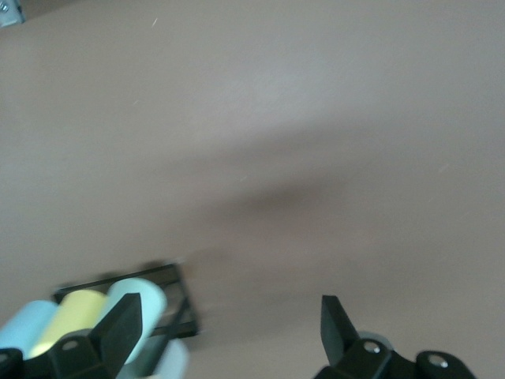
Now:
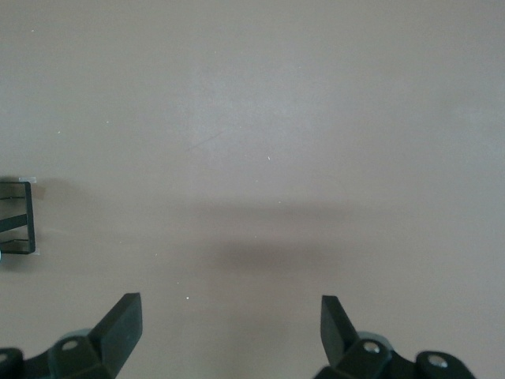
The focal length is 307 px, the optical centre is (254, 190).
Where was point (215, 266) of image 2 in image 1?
[402, 297]
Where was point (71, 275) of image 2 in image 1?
[245, 343]
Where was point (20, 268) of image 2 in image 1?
[192, 347]
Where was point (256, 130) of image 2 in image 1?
[423, 134]
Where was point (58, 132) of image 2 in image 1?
[192, 203]
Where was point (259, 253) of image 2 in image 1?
[451, 270]
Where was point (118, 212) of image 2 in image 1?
[280, 268]
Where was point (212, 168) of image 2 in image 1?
[377, 193]
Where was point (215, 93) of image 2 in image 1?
[363, 105]
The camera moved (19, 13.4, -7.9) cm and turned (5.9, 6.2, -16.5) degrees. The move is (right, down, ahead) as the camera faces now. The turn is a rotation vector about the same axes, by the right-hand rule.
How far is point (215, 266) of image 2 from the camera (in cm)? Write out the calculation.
Match in image 1: (402, 297)
Lens distortion: small
With the camera's turn undone = (402, 297) rotated by (-5.9, -6.2, 16.5) degrees = (329, 362)
Shift in x = 329 - 215 = 114 px
Pixels from centre = 329 - 254 = 75 px
Depth = (focal length × move right - pixels from centre × move ahead) / shift = (307 × 19 - 75 × (-7.9)) / 114 = (5833 - (-592.5)) / 114 = 6425.5 / 114 = 56.4 cm
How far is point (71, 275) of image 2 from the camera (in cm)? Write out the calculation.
Match in image 1: (245, 343)
Lens distortion: small
With the camera's turn undone = (245, 343) rotated by (-5.9, -6.2, 16.5) degrees = (159, 373)
Shift in y = 373 - 275 = 98 px
Pixels from centre = 373 - 190 = 183 px
Depth = (focal length × move down - pixels from centre × move ahead) / shift = (307 × 13.4 - 183 × (-7.9)) / 98 = (4113.8 - (-1445.7)) / 98 = 5559.5 / 98 = 56.7 cm
